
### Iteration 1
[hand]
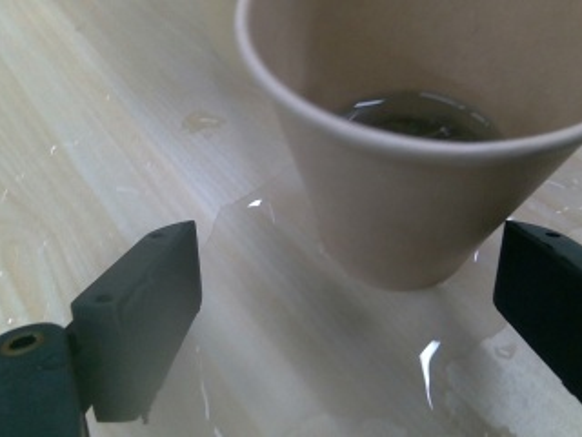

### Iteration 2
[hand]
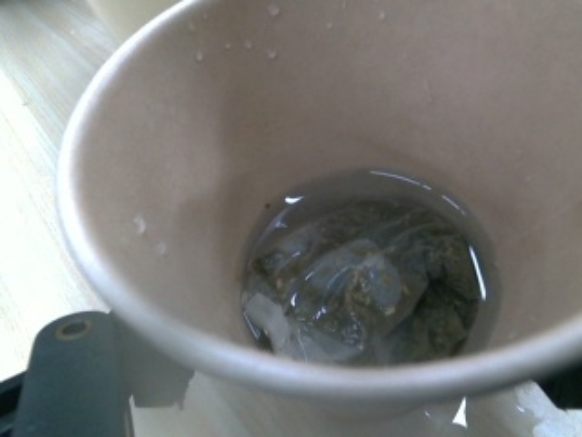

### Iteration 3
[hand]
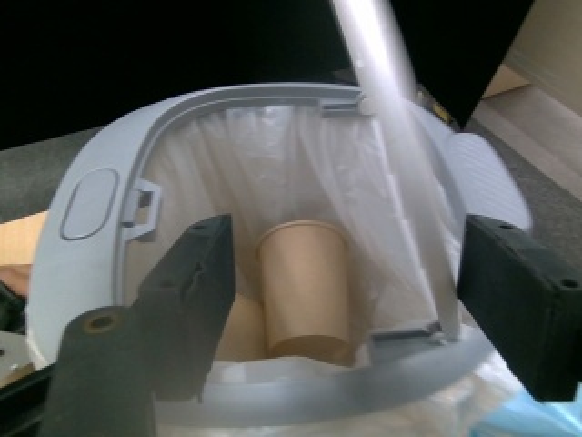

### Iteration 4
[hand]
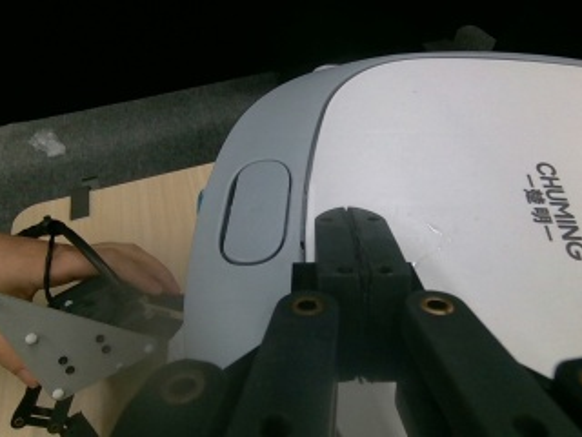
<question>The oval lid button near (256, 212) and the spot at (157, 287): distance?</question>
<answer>7.8 inches.</answer>
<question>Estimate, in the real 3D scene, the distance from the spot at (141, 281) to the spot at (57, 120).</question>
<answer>60.5 inches.</answer>
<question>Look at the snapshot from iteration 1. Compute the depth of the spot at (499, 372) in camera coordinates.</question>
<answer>4.3 inches.</answer>
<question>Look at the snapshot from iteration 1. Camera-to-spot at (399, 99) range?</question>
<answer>5.0 inches.</answer>
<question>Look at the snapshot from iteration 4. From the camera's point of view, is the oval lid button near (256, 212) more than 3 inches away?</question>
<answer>Yep.</answer>
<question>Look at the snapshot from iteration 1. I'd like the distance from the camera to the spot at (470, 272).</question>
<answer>4.9 inches.</answer>
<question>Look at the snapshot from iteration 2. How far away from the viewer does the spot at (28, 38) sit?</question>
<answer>10.2 inches.</answer>
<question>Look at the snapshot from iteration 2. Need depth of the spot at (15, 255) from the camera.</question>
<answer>5.9 inches.</answer>
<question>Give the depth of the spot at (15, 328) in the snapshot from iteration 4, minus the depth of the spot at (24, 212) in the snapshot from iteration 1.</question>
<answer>2.3 inches.</answer>
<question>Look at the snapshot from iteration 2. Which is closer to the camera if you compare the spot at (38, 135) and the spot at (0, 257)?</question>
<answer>The spot at (0, 257).</answer>
